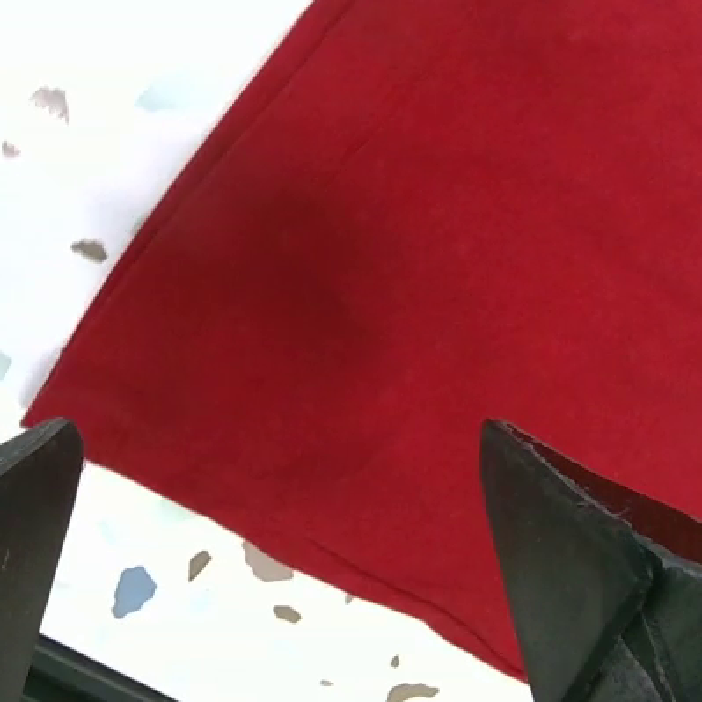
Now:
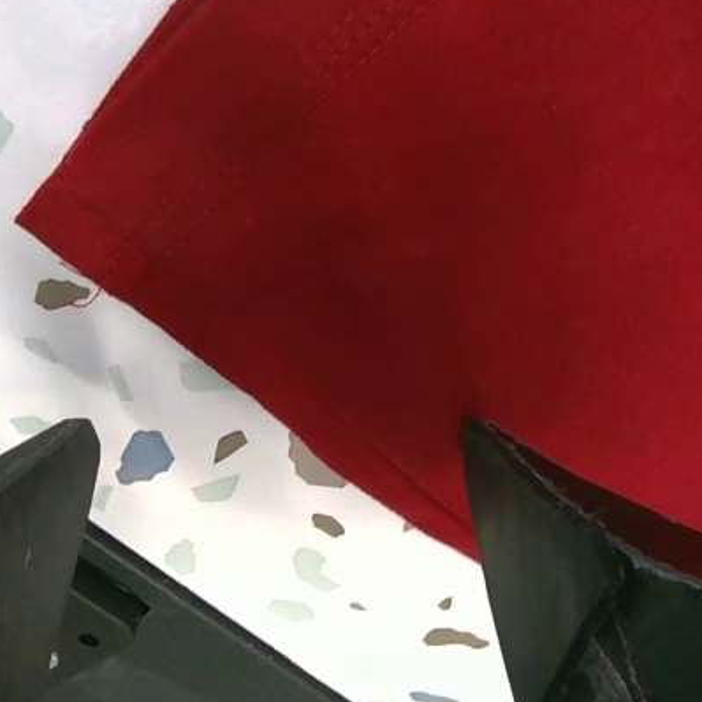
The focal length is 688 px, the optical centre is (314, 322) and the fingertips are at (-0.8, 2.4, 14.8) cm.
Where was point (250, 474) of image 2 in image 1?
[217, 584]
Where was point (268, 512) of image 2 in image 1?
[234, 614]
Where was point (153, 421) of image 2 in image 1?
[136, 558]
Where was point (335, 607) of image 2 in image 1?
[305, 687]
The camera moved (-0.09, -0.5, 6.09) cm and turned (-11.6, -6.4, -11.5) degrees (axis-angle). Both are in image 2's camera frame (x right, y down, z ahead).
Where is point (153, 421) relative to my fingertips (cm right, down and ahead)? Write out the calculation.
Match in image 1: (136, 558)
Lens distortion: small
With the camera's turn undone = (136, 558) rotated by (11.6, 6.4, 11.5) degrees = (194, 378)
Shift in y = 378 - 421 = -43 px
Pixels from centre = 378 - 322 = 56 px
Depth = (focal length × move down - pixels from centre × move ahead) / shift = (688 × (-0.5) - 56 × 6.09) / (-43) = (-344 - 341.04) / (-43) = -685.04 / (-43) = 15.9 cm
Right of the camera = (x - centre x) × depth / focal length = (153 - 314) × 15.9 / 688 = -3.7 cm
Down from the camera = (y - centre y) × depth / focal length = (421 - 322) × 15.9 / 688 = 2.3 cm
Offset = (right, down, depth) - fingertips = (-3.7, 2.3, 15.9) - (-0.8, 2.4, 14.8) = (-2.9, -0.1, 1.1) cm
If I closed now, would that point be between the fingertips? maybe
